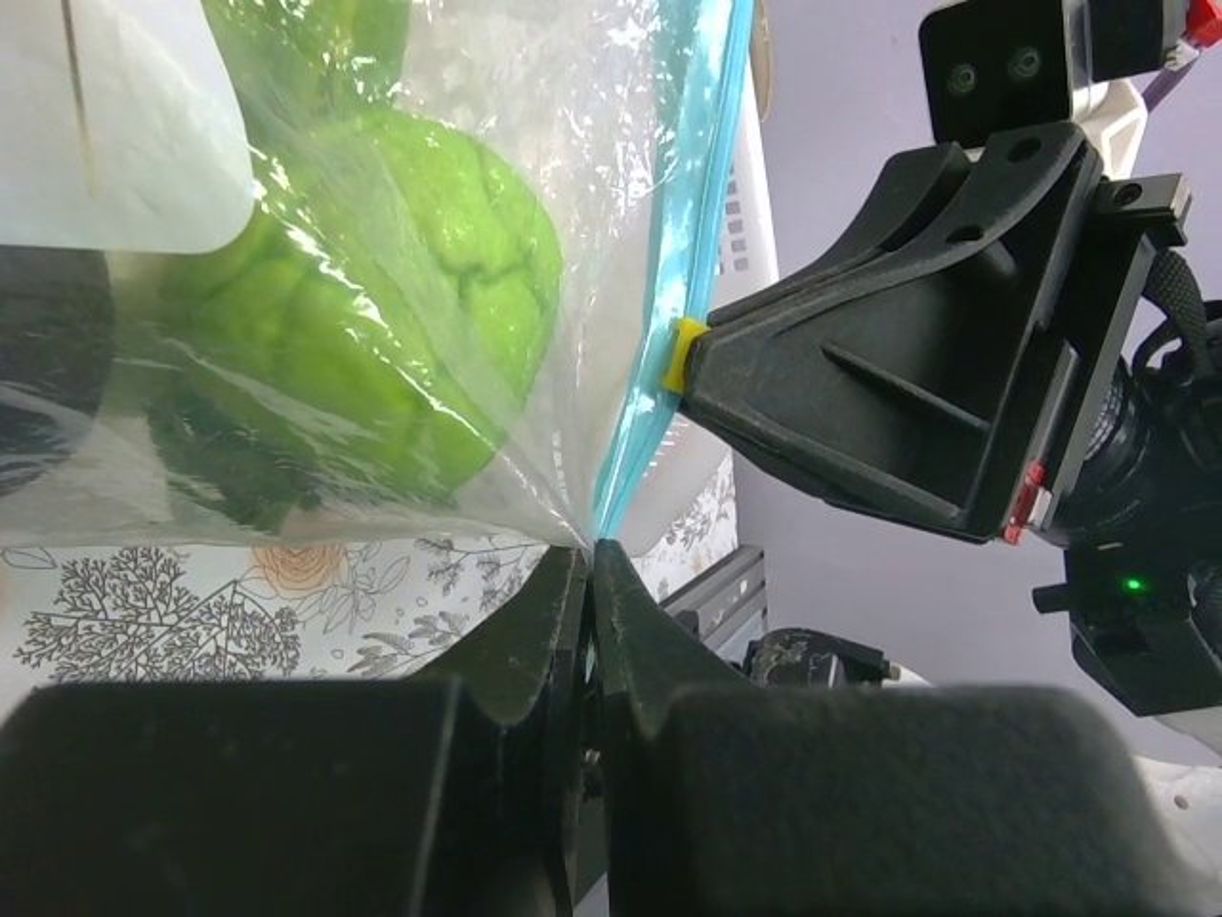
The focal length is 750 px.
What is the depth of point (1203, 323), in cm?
20.6
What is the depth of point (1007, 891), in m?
0.028
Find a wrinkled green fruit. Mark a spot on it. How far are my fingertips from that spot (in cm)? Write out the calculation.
Where the fingertips would meet: at (589, 556), depth ≈ 14.9 cm
Wrinkled green fruit: at (392, 268), depth ≈ 10.9 cm
Forward = object depth - fingertip depth = 10.9 - 14.9 = -4.0 cm
Right of the fingertips ≈ -2.8 cm
Down from the fingertips ≈ -4.7 cm
Distance = √(forward² + right² + down²) = √((-4.0)² + (-2.8)² + (-4.7)²) = 6.8 cm
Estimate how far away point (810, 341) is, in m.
0.154
